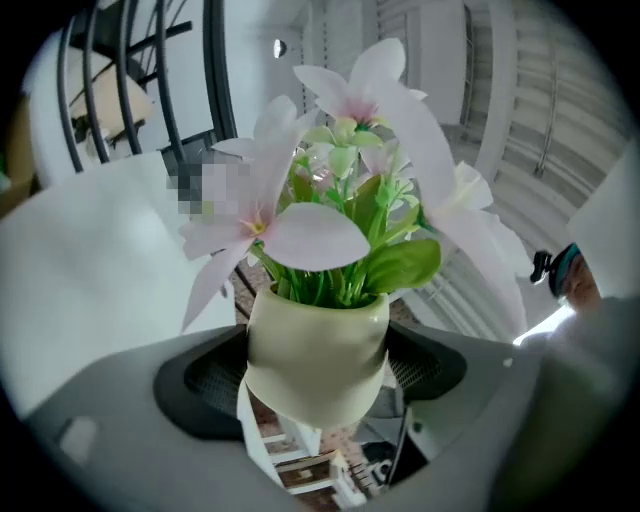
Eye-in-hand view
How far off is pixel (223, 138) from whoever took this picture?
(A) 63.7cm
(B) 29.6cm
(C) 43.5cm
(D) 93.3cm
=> (C)
